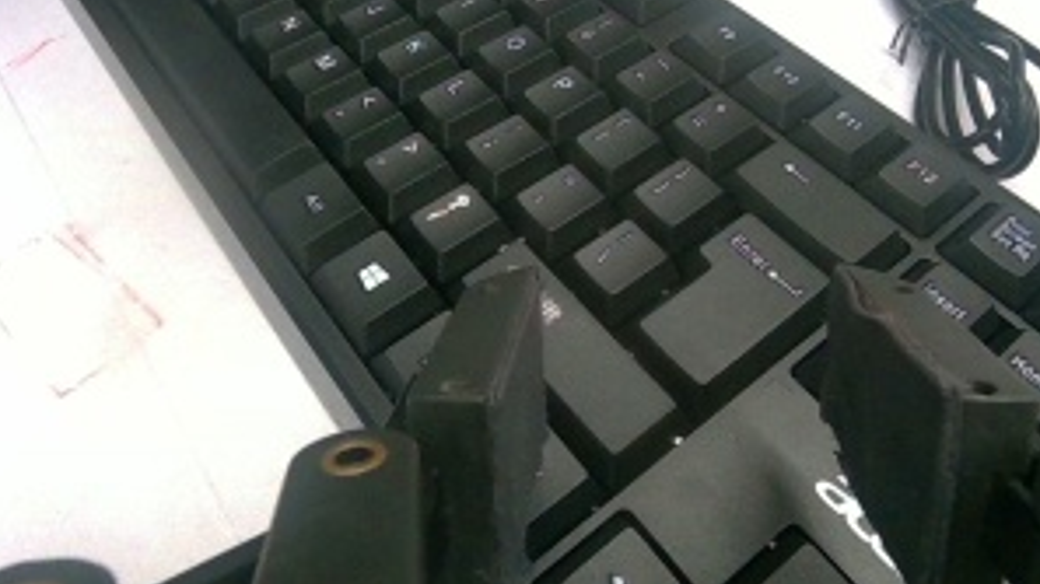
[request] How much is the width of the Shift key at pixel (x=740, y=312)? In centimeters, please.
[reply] That'd be about 2 centimeters.
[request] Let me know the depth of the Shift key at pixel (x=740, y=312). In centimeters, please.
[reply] Its depth is about 14 centimeters.
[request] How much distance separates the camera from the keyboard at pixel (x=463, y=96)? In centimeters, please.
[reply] About 17 centimeters.
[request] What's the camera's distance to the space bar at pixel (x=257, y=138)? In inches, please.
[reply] It's 7 inches away.
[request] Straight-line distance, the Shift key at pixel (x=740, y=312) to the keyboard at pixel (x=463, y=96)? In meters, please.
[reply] Roughly 0.08 meters.
